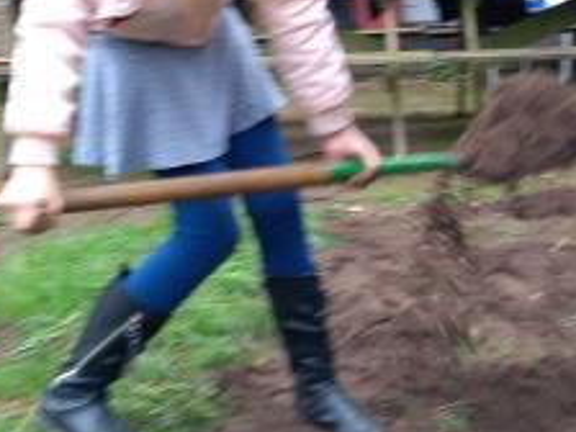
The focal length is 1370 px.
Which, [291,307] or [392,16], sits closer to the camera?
[291,307]

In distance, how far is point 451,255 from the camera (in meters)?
4.50

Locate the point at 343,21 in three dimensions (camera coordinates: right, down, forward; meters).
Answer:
(0.36, -1.28, 8.97)

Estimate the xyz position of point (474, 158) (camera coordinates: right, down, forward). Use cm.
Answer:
(47, -14, 340)

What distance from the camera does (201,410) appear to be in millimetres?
3332

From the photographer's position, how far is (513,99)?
347 cm

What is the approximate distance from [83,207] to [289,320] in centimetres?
68

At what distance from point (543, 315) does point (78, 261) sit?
1.57m

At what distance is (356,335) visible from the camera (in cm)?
374

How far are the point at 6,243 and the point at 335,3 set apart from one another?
418 cm

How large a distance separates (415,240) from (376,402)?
4.80 feet

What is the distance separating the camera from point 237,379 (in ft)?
11.5

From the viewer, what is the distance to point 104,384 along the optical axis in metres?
3.07

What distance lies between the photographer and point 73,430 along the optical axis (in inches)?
120

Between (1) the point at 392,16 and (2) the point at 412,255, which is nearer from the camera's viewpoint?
(2) the point at 412,255

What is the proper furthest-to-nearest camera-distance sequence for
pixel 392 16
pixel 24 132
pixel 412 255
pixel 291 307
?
pixel 392 16 > pixel 412 255 > pixel 291 307 > pixel 24 132

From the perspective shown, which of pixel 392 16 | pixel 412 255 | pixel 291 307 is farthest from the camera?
pixel 392 16

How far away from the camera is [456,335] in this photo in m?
3.69

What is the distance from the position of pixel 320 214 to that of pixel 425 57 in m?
1.05

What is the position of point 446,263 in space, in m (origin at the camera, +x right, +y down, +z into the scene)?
(0.51, 0.15, 4.41)

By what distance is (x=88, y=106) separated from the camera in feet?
9.47

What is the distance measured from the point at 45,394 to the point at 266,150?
73cm

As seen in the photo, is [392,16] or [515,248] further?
[392,16]
